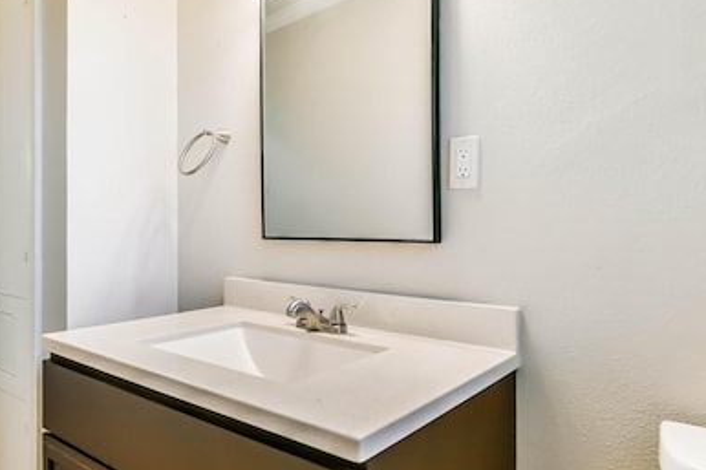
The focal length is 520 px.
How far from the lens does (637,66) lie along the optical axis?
88 cm

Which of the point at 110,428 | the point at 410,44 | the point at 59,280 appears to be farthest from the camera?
the point at 59,280

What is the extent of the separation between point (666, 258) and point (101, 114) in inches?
55.2

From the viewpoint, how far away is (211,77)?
1540 millimetres

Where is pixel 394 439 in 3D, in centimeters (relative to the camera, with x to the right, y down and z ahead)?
(5, 25, 66)

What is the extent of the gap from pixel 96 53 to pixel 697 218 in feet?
4.84

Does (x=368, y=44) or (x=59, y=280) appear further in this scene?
(x=59, y=280)

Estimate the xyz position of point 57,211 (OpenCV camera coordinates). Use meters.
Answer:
(-0.81, -0.07, 1.40)

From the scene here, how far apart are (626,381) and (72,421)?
1.03m

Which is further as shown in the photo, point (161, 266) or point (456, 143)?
point (161, 266)

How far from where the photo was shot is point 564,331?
0.97 m

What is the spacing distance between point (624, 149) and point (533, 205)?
0.18 metres

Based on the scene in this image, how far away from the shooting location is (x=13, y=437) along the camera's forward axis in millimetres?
1589

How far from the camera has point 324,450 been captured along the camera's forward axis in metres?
0.63

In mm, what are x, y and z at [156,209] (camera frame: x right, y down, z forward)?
(-610, -81, 1600)

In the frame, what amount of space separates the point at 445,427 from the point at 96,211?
1.13m

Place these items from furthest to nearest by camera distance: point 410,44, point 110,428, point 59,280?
point 59,280 > point 410,44 > point 110,428

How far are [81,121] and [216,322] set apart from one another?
2.23 ft

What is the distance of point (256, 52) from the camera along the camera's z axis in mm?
1416

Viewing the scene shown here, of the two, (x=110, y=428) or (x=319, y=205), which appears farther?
(x=319, y=205)

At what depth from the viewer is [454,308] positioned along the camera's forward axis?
1065 mm

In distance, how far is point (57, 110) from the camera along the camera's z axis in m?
1.40

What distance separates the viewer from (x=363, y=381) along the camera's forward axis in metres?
0.80
